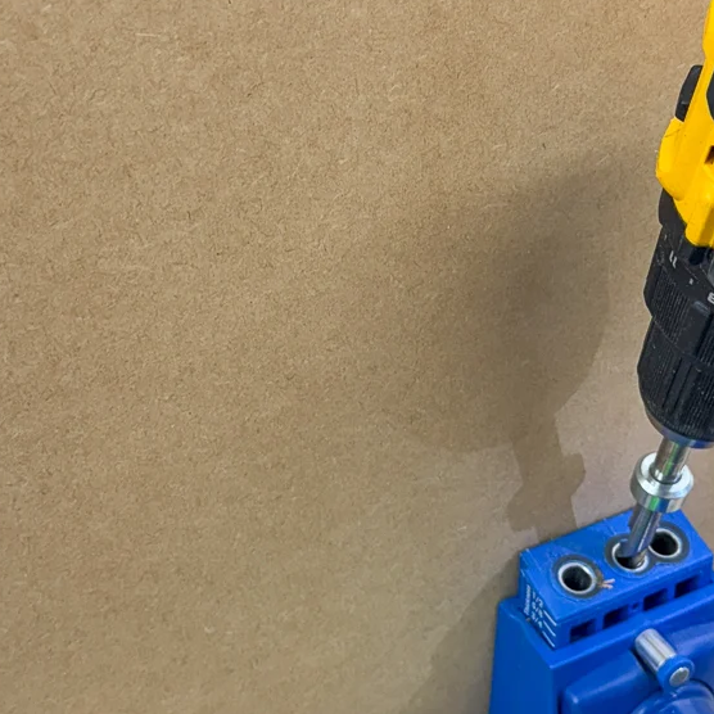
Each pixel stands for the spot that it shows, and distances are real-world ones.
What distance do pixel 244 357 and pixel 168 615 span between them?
13cm

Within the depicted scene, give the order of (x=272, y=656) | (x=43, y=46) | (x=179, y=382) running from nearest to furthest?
(x=43, y=46)
(x=179, y=382)
(x=272, y=656)

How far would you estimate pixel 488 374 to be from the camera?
0.56 m

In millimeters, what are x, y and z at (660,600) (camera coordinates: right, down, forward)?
(159, 128, 636)

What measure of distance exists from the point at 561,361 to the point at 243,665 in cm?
21

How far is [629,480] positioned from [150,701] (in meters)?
0.27

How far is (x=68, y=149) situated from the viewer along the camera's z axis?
1.38 feet

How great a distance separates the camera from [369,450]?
552 mm

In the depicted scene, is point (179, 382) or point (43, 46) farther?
point (179, 382)

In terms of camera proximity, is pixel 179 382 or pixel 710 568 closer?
pixel 179 382

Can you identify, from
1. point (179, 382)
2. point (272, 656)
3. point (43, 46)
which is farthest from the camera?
point (272, 656)

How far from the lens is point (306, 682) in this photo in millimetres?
611

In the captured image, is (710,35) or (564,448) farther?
(564,448)

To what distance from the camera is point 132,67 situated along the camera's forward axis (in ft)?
1.35

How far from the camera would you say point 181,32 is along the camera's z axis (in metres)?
0.41

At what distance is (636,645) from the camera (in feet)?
2.01

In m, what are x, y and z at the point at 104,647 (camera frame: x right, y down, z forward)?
(-0.11, 0.13, 0.54)

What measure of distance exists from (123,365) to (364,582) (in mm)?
184

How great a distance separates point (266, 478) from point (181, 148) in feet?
0.53

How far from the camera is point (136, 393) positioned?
0.48m

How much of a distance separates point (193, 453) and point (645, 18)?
25 centimetres

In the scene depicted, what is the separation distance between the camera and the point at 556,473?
0.62m

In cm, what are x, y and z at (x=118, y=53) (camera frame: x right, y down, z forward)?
(-8, -10, 41)
